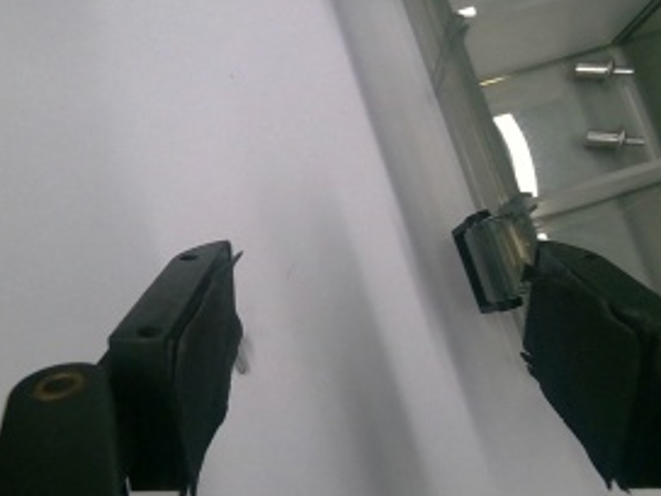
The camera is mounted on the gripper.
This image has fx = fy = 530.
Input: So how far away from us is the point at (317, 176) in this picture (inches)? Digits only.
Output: 6.7
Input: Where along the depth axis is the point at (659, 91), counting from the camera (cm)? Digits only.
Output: 15.9
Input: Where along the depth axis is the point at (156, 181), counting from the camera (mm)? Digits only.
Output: 172
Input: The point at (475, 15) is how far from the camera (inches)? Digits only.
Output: 5.1
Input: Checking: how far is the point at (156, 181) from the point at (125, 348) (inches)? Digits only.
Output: 4.5
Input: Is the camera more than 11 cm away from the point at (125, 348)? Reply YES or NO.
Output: NO
